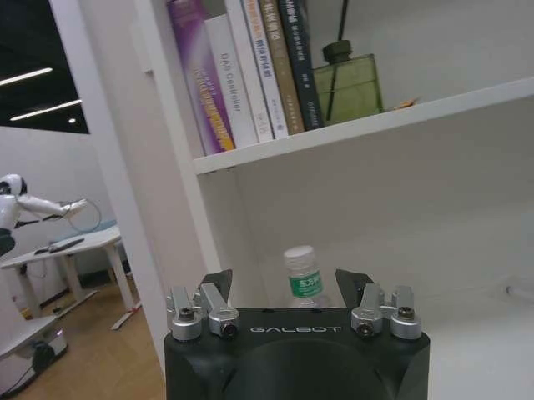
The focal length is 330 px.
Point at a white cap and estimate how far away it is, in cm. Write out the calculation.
Position in the image: (299, 257)
Edges: (284, 260), (314, 254)
Apparent size = √((314 − 284)² + (260 − 254)²) = 31 px
Physical size ≈ 3.8 cm
Depth = focal length × physical size ÷ apparent size = 330 × 3.8 ÷ 31 = 40.5 cm
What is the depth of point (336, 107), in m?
0.468
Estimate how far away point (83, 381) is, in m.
2.005
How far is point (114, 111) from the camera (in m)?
0.626
